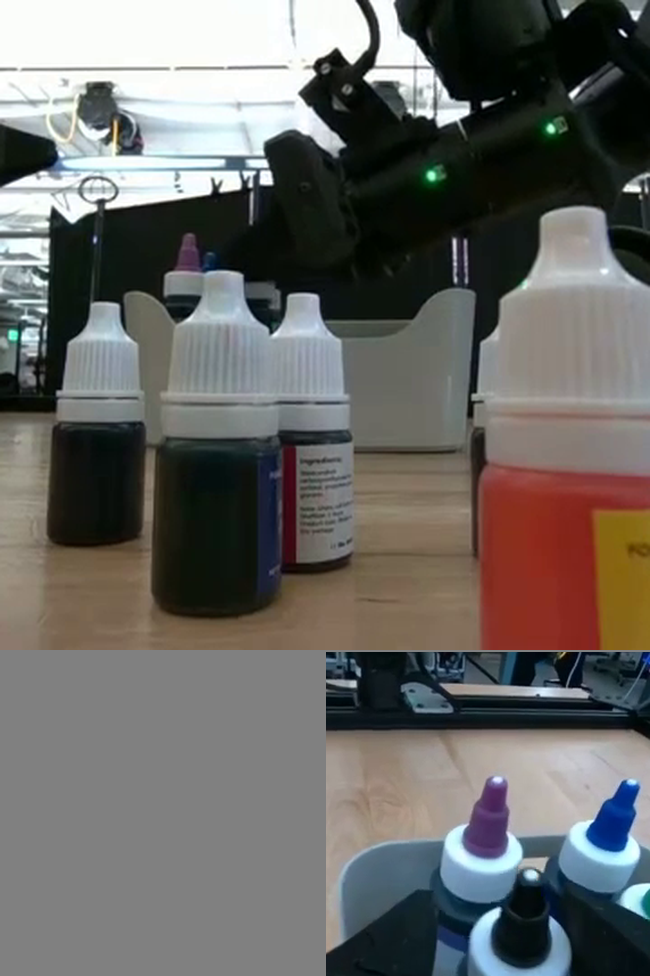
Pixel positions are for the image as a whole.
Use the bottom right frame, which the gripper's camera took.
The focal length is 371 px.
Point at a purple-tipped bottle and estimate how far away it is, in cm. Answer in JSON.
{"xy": [486, 842], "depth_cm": 11.7}
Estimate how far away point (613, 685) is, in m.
3.586
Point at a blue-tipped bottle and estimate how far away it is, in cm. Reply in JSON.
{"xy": [610, 844], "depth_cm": 13.1}
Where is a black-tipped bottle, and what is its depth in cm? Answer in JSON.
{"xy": [526, 926], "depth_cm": 8.4}
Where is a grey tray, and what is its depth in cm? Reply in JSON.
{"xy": [363, 872], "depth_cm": 14.1}
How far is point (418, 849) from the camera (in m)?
0.151
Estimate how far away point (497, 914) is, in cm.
9.6
